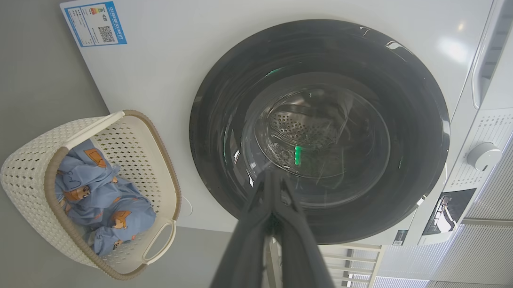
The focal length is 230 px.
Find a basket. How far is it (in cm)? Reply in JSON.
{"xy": [122, 135], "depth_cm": 46.4}
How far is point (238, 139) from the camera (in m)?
0.463
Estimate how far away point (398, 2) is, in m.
0.313
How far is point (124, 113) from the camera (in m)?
0.387
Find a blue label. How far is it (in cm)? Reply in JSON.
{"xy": [93, 19], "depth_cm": 37.2}
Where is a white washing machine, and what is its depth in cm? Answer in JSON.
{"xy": [344, 78], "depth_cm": 37.2}
